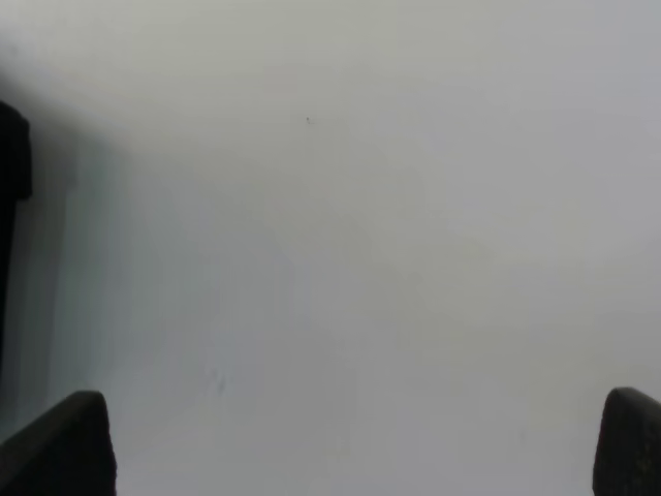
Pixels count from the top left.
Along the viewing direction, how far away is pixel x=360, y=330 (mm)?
roughly 237 mm
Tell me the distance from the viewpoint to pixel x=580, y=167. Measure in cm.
roughly 22.3 cm
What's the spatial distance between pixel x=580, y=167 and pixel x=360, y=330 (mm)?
roughly 98 mm
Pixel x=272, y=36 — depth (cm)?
roughly 22.5 cm
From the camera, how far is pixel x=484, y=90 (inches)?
roughly 8.7 in
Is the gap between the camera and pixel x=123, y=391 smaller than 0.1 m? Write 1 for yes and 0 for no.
0
